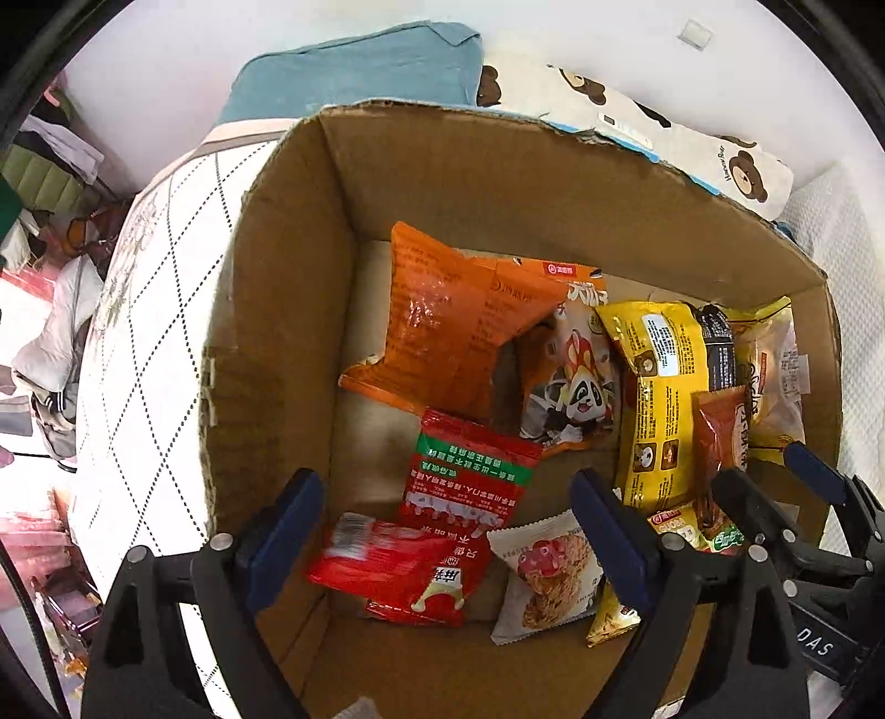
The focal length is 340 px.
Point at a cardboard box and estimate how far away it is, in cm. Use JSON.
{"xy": [302, 298], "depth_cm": 12.7}
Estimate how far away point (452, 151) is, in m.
0.11
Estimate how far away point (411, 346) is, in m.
0.14
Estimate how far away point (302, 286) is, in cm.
12.5
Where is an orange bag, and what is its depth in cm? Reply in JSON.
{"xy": [456, 308], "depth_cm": 13.8}
